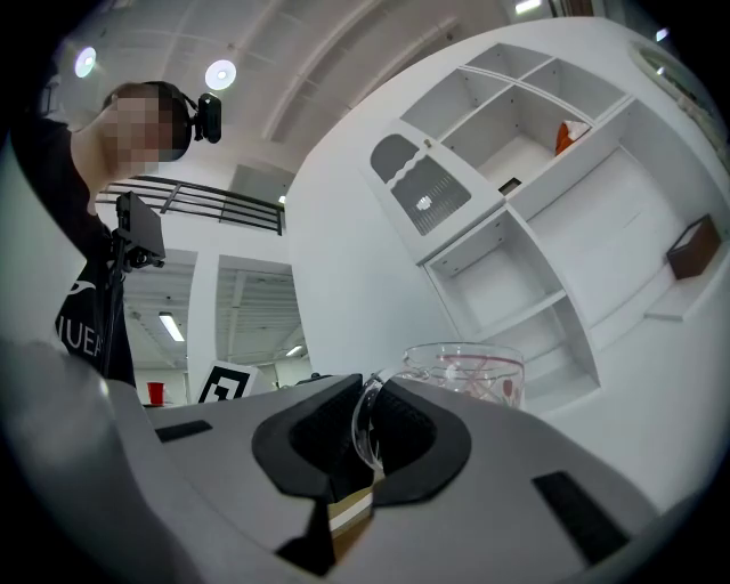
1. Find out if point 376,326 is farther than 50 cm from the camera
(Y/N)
Y
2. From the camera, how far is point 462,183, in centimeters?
40.4 cm
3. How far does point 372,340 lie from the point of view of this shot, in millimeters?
947 mm
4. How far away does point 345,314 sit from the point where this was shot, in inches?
44.8 in
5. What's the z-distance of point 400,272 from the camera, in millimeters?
844 mm
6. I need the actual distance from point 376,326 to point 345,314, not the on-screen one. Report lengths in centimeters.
29.2 cm
